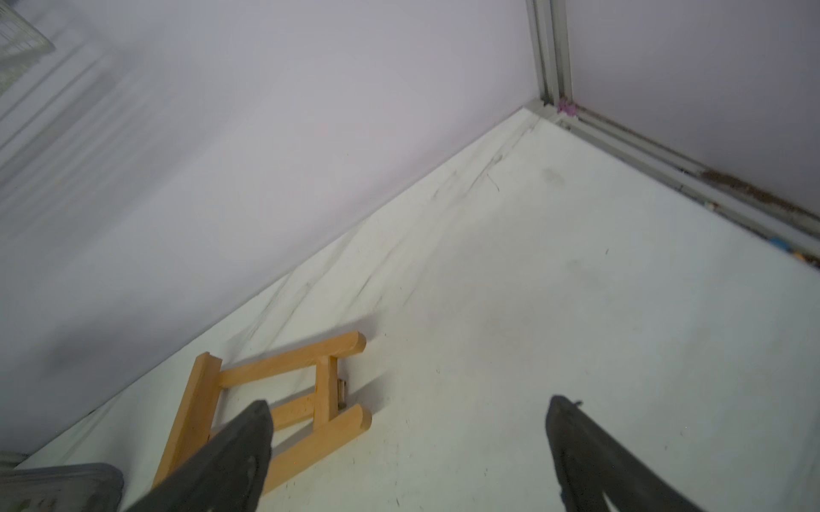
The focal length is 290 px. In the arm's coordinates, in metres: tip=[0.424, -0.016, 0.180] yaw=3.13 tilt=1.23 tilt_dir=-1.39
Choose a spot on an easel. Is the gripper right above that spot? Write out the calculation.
Easel: at (337, 429)
Going straight down, the gripper lands at: (513, 472)
Offset right in the picture ≈ -0.134 m
Offset up in the picture ≈ 0.029 m
Picture right, in the arm's axes = (cos(yaw), sin(yaw)) = (cos(3.13), sin(3.13)) = (-1.000, 0.012)
Picture up, in the arm's axes = (-sin(yaw), cos(yaw)) = (-0.012, -1.000)
Move = offset right × picture right + offset up × picture up = -0.134 × (-1.000, 0.012) + 0.029 × (-0.012, -1.000) = (0.134, -0.031) m
Target = tip + move = (0.424, -0.016) + (0.134, -0.031) = (0.558, -0.047) m
Distance to move = √(0.134² + (-0.031)²) = 0.138 m
Lined up (within 0.02 m)? 0.138 ≥ 0.02, so no
